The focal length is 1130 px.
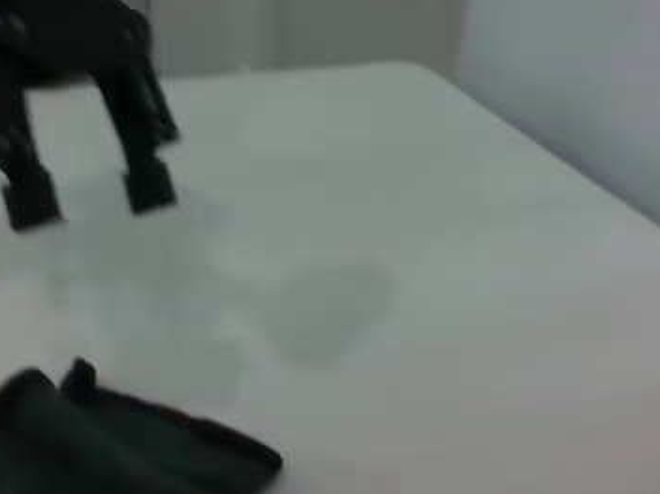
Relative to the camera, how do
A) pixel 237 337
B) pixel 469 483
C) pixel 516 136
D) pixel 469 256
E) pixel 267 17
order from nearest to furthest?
pixel 469 483
pixel 237 337
pixel 469 256
pixel 516 136
pixel 267 17

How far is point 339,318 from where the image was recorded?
0.566 m

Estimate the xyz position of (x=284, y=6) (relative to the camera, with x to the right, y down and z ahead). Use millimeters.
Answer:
(-48, -259, 1214)

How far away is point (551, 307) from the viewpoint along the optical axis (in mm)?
597

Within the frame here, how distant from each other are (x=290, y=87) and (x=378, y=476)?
423 millimetres

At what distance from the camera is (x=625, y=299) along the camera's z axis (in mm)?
612

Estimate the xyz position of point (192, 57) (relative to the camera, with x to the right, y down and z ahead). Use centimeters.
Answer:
(-17.9, -24.8, 146.6)

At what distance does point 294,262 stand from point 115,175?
13.9cm

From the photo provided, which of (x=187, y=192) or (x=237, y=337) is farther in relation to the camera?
(x=187, y=192)

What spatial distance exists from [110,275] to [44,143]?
0.533 feet

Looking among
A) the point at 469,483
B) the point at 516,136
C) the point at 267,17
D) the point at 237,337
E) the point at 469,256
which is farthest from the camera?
the point at 267,17

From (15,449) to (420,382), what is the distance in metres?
0.187

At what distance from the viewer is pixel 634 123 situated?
747 millimetres

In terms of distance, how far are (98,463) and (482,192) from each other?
0.360 m

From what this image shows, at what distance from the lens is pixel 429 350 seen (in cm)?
55.0

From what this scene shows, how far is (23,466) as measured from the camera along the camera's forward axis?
42.3cm

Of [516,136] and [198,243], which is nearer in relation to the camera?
[198,243]

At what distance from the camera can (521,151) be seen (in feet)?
2.515

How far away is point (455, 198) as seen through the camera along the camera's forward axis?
0.695m

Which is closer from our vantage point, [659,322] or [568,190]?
[659,322]

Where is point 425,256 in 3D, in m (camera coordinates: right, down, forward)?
(0.052, 0.005, 0.629)

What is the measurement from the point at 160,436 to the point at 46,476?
50 mm

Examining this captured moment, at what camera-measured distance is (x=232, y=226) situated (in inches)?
25.06
